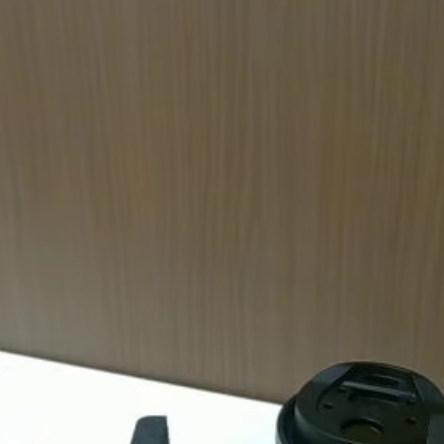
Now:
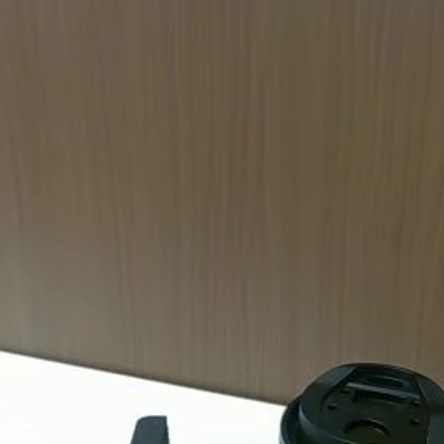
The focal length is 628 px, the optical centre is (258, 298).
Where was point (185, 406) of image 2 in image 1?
[182, 405]
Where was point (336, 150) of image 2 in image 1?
[333, 150]
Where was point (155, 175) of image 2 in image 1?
[152, 175]
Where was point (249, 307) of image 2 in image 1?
[246, 307]
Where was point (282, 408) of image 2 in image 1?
[278, 406]
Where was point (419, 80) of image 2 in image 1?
[415, 80]
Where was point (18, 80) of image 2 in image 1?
[15, 80]
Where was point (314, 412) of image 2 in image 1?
[310, 411]
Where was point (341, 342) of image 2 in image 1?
[338, 342]
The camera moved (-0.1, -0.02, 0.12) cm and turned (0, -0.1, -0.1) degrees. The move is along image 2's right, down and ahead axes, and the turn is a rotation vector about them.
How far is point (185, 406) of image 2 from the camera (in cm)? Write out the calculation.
In image 1: (182, 405)
Lens distortion: small
With the camera's turn undone = (182, 405) rotated by (0, 0.1, 0.1) degrees = (183, 405)
Parallax in x = 183 - 185 = -2 px, too small to triangulate
Depth ≈ 49.5 cm
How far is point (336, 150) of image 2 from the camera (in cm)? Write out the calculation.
In image 1: (333, 150)
Lens distortion: small
With the camera's turn undone = (333, 150) rotated by (0, 0.1, 0.1) degrees = (334, 150)
Parallax in x = 334 - 336 = -2 px, too small to triangulate
Depth ≈ 41.3 cm
